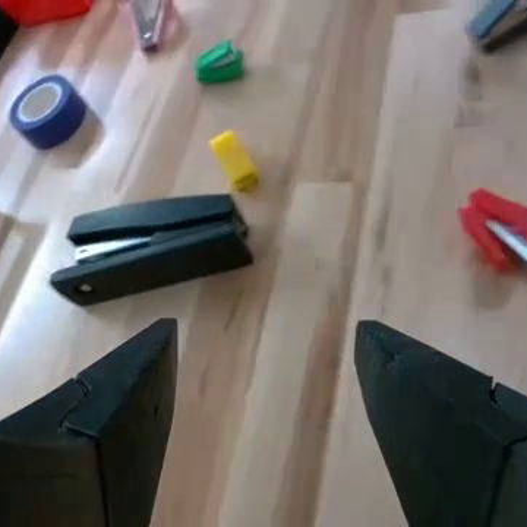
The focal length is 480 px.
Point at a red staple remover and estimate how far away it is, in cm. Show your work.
Position in the image: (504, 232)
Edges: (488, 261), (517, 202)
Size in the image = √((517 − 488)² + (261 − 202)²) = 66 px
True size ≈ 3.1 cm
Distance = focal length × true size ÷ size in the image = 480 × 3.1 ÷ 66 = 22.5 cm
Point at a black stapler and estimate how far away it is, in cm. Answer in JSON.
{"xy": [151, 251], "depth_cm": 27.0}
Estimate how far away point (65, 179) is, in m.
0.380
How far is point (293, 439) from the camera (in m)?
0.228
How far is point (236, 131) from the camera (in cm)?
33.8
